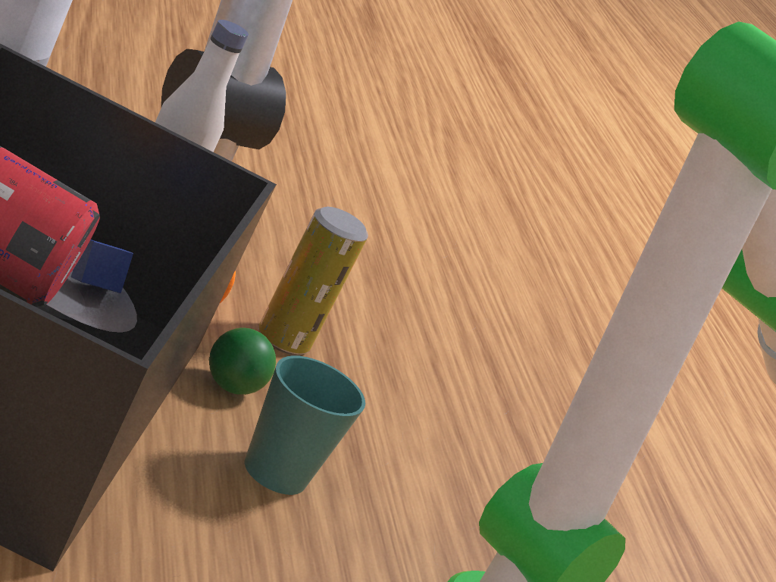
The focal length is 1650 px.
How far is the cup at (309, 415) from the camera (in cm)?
132.2
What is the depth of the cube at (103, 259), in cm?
129.6
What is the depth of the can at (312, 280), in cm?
147.9
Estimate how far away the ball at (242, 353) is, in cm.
137.5
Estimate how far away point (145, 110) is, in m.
1.861
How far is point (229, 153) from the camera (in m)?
1.617
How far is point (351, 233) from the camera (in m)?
1.466
